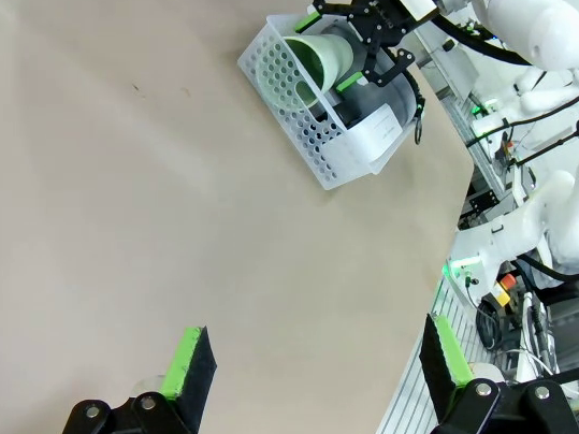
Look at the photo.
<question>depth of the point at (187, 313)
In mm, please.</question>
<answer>289 mm.</answer>
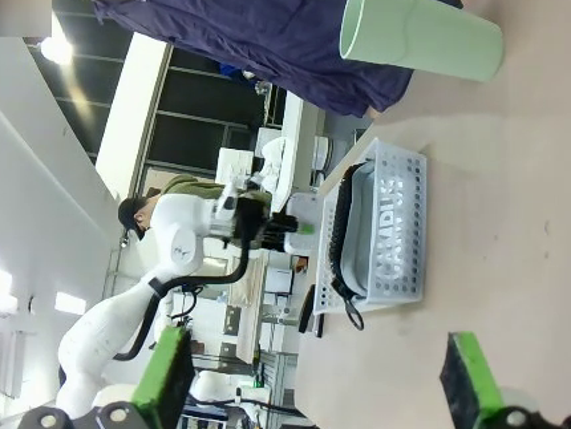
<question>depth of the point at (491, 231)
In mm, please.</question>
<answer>450 mm.</answer>
